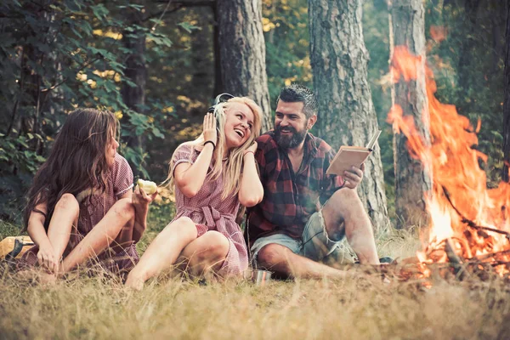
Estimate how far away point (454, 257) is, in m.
3.684
